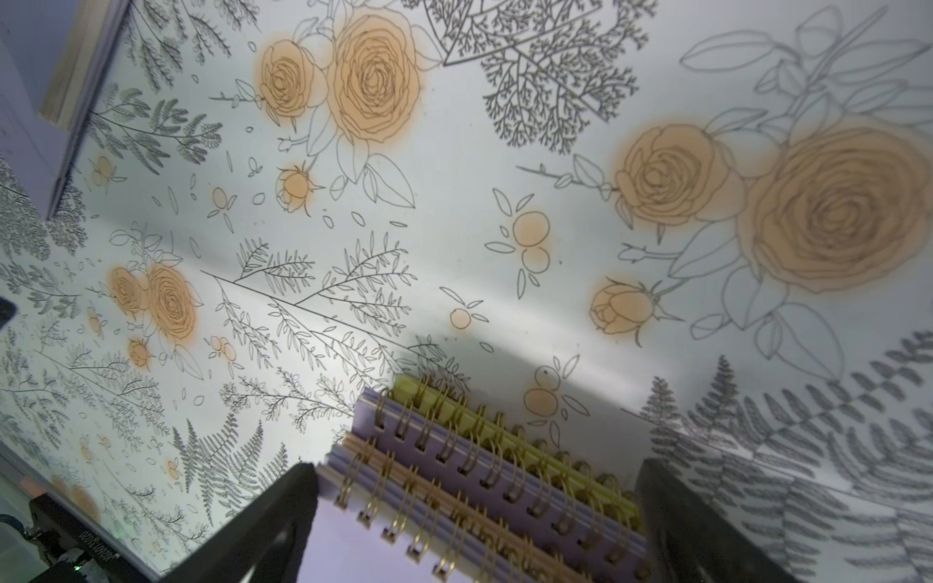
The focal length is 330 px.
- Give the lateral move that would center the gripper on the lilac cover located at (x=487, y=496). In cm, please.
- right 0.5 centimeters
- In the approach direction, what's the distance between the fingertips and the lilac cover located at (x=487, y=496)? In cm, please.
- 0.6 centimeters
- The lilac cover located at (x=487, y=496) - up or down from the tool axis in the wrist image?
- down
